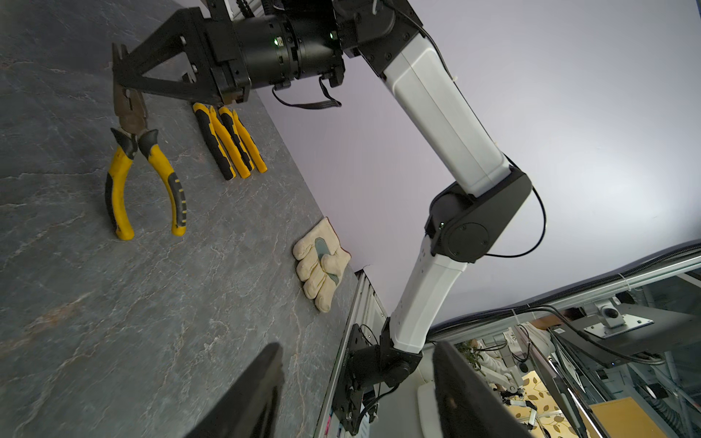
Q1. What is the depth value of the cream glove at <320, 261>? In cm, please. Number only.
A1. 54.4

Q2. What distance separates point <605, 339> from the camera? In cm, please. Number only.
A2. 60.7

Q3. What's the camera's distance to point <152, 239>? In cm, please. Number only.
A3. 26.3

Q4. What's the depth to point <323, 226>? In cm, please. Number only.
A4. 63.9

